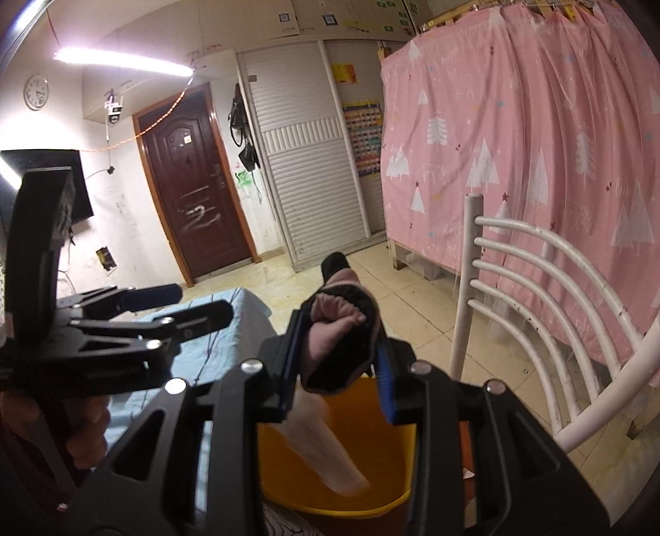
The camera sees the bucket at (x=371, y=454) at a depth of 0.37 m.
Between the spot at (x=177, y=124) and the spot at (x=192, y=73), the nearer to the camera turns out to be the spot at (x=192, y=73).
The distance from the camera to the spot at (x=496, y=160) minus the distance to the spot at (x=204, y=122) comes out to -1.22 m.
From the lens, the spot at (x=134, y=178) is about 1.91 m away.
